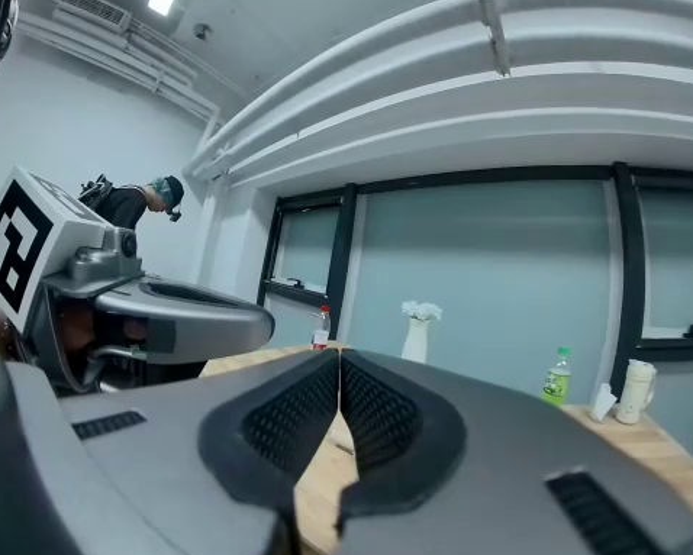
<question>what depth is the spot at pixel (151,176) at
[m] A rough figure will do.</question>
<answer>1.71 m.</answer>
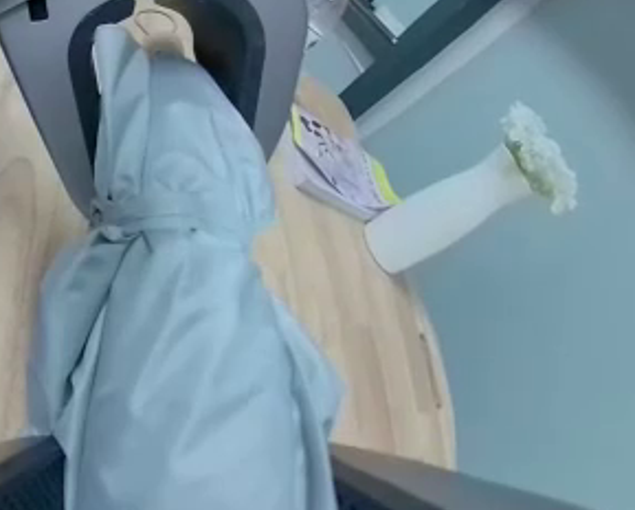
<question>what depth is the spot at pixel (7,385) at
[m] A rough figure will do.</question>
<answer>0.12 m.</answer>
